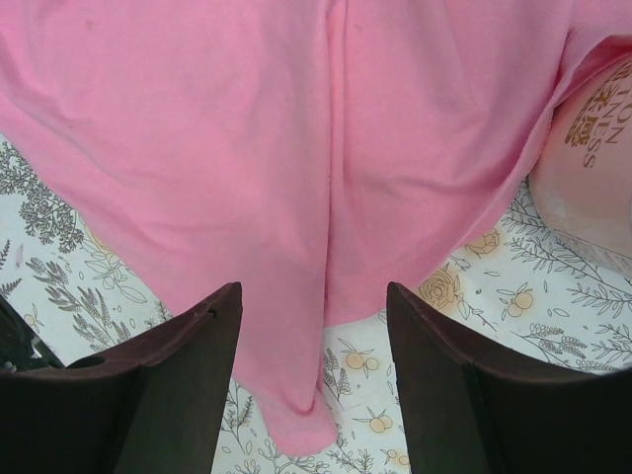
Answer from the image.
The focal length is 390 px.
Depth of the surface at 173,63 from the viewer? Answer: About 8.9 inches from the camera.
How far is the surface at 310,39 from me, looking through this camera? Answer: Maybe 7.7 inches.
Tell me which of the surface at 203,143 and the surface at 554,196 sits nearer to the lens. Answer: The surface at 554,196, I think.
Find the distance between the surface at 497,15 and the camera. Answer: About 7.7 inches.
Does the surface at 392,64 sit beyond the 13 inches mark from the camera? Yes or no? Answer: no
what is distance of the surface at 502,353 to the camera Answer: Maybe 3.2 inches.
How long would a straight line from the surface at 554,196 to the surface at 203,143 be? Answer: I get 7.5 inches.
